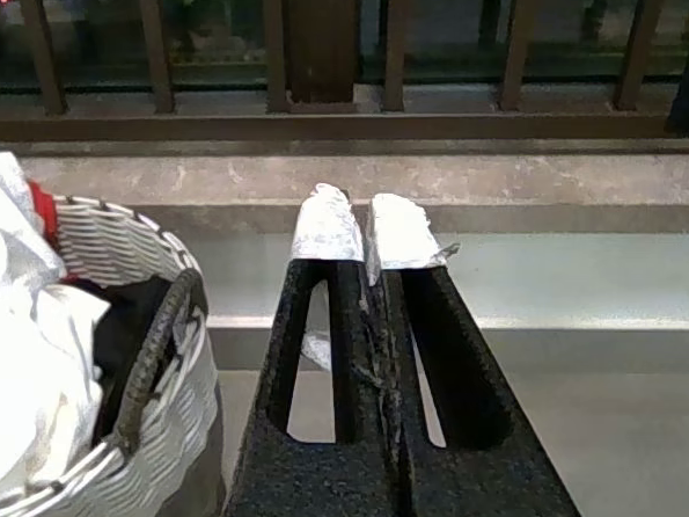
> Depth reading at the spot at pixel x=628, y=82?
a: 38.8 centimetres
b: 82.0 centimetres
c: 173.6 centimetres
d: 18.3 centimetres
b
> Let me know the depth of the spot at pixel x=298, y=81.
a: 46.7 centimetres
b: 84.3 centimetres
b
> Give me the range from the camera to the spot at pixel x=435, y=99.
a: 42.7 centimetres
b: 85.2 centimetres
b
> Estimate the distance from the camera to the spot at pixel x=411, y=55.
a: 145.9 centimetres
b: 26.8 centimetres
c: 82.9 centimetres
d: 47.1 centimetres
c
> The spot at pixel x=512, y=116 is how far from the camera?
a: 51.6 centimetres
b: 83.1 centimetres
b
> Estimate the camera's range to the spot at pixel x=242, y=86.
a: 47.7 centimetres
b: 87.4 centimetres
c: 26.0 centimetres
b
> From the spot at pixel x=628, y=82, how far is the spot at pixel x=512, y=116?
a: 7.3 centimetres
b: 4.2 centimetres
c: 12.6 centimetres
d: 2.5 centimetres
c
